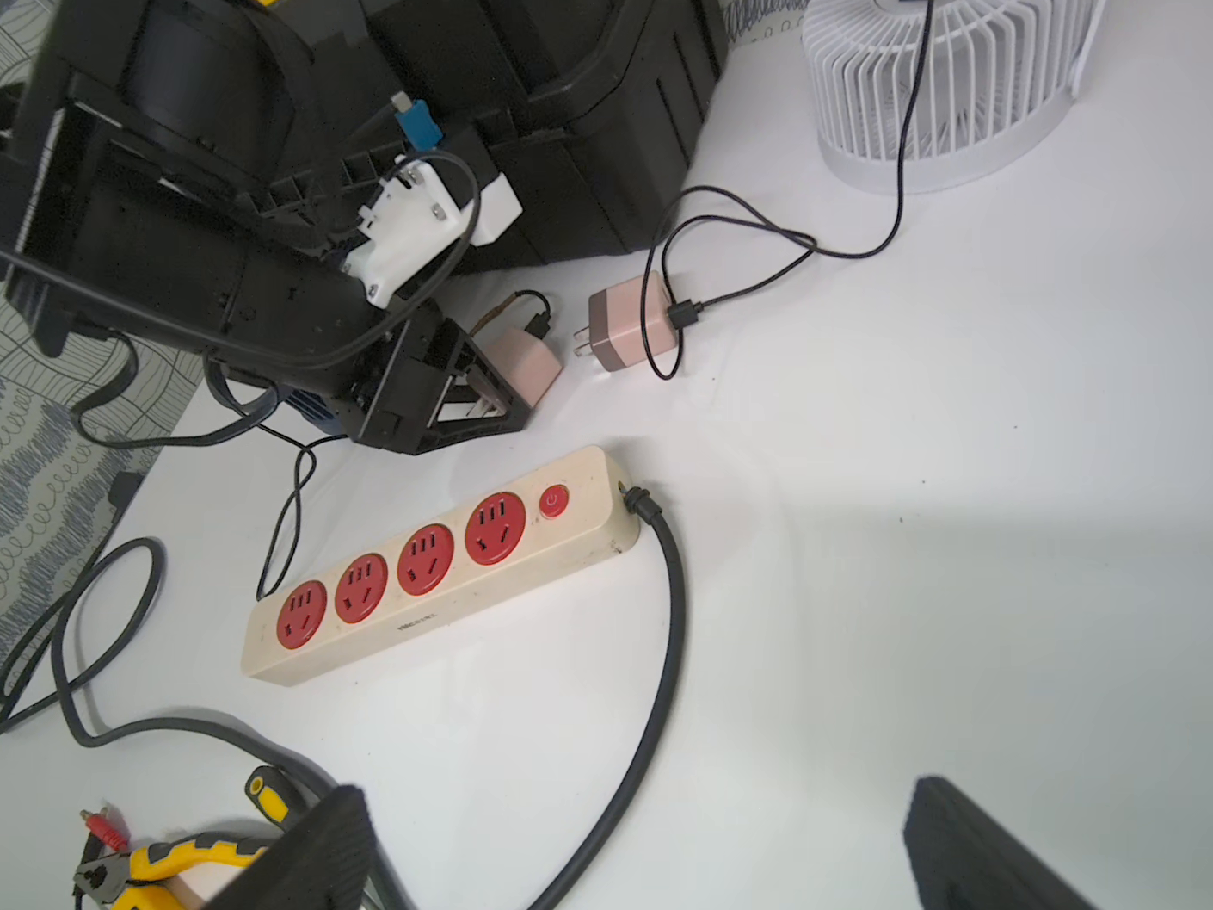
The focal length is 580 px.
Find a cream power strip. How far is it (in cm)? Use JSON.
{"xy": [441, 566], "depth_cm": 30.3}
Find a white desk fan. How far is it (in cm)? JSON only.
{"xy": [951, 79], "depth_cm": 26.8}
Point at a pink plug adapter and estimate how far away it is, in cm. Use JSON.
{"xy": [526, 368], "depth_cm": 36.1}
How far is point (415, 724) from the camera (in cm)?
30.3
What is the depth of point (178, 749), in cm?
37.7
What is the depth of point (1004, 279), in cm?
27.2
